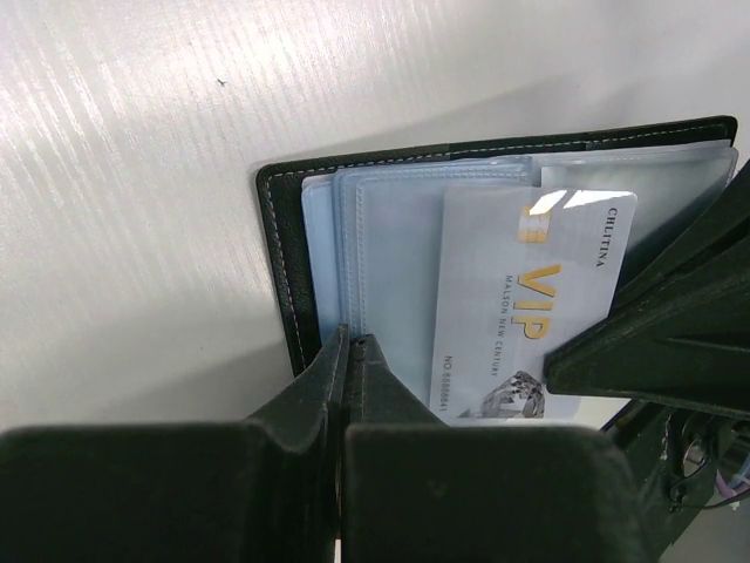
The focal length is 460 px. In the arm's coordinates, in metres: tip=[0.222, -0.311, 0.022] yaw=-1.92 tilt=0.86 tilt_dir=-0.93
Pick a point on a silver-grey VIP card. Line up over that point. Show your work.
Silver-grey VIP card: at (530, 257)
Where the gripper would land: (343, 337)
Gap right in the picture ≈ 0.038 m
Gap up in the picture ≈ 0.029 m
Picture right, in the arm's axes = (cos(yaw), sin(yaw)) = (cos(-1.92), sin(-1.92)) = (-0.342, -0.940)
Picture up, in the arm's axes = (-sin(yaw), cos(yaw)) = (0.940, -0.342)
Move = gap right · picture right + gap up · picture up = 0.038 · (-0.342, -0.940) + 0.029 · (0.940, -0.342) = (0.014, -0.046) m
Goal = tip + move = (0.222, -0.311) + (0.014, -0.046) = (0.236, -0.357) m
Length of the move = √(0.014² + (-0.046)²) = 0.048 m
Lined up already (within 0.02 m)? 0.048 ≥ 0.02, so no
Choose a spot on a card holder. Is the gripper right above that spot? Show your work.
Card holder: at (279, 181)
Where the gripper would land: (343, 337)
Gap right in the picture ≈ -0.023 m
Gap up in the picture ≈ 0.051 m
Picture right, in the arm's axes = (cos(yaw), sin(yaw)) = (cos(-1.92), sin(-1.92)) = (-0.342, -0.940)
Picture up, in the arm's axes = (-sin(yaw), cos(yaw)) = (0.940, -0.342)
Move = gap right · picture right + gap up · picture up = -0.023 · (-0.342, -0.940) + 0.051 · (0.940, -0.342) = (0.056, 0.004) m
Goal = tip + move = (0.222, -0.311) + (0.056, 0.004) = (0.278, -0.307) m
Length of the move = √(0.056² + 0.004²) = 0.056 m
Lined up (within 0.02 m)? 0.056 ≥ 0.02, so no
